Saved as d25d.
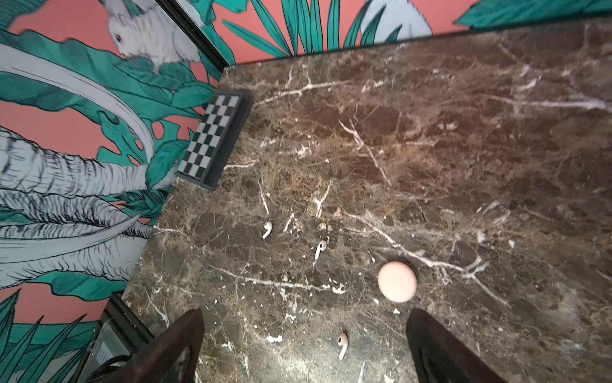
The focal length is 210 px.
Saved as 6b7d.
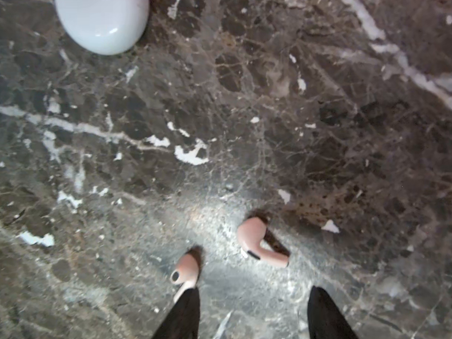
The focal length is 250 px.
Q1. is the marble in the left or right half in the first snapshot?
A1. right

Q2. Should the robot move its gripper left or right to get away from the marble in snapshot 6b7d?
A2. right

